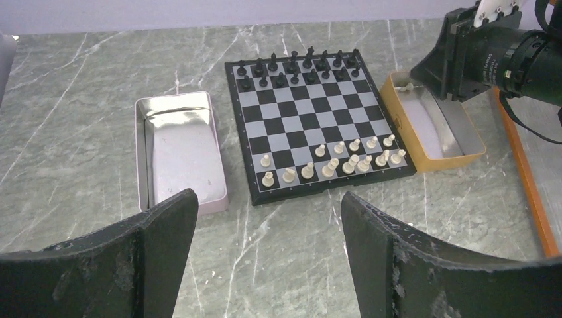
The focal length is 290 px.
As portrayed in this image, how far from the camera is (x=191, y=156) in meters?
0.46

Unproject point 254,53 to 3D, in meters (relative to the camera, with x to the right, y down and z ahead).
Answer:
(-0.053, -0.220, 0.585)

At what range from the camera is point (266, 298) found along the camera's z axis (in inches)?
15.05

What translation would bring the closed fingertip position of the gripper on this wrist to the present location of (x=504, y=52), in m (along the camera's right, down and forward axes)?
(0.223, -0.122, 0.123)

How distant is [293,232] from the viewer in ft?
1.40

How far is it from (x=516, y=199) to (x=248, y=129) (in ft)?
1.59

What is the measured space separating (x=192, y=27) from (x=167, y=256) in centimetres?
60.4

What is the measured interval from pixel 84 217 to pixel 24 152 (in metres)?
0.15

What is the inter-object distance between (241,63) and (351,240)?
1.561 feet

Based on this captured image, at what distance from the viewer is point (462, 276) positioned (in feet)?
0.17

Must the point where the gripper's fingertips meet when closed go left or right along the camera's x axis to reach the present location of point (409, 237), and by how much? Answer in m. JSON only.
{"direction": "right", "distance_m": 0.045}

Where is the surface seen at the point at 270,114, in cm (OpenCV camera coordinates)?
(-1.8, -8.0, 50.0)

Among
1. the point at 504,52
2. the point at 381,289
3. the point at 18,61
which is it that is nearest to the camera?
the point at 381,289

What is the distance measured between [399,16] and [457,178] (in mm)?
430

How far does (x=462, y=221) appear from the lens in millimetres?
466

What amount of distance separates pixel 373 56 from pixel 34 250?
0.68 m

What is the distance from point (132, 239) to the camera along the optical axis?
3.32 inches

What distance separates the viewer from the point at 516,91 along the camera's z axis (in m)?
0.28

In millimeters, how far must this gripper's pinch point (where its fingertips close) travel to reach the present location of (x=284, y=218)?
294

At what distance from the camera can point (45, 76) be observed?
503 millimetres

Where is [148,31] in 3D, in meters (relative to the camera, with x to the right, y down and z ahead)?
(-0.269, -0.265, 0.581)

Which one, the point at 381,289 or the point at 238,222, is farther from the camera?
the point at 238,222

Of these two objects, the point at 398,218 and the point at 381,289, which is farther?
the point at 398,218

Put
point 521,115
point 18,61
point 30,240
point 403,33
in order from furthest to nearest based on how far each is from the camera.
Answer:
1. point 403,33
2. point 521,115
3. point 18,61
4. point 30,240

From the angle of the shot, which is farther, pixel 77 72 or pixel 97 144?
pixel 77 72

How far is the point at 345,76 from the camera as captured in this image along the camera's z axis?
1.847 feet

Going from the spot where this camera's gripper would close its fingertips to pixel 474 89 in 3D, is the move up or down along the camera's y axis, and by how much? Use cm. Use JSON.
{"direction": "up", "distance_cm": 10.1}
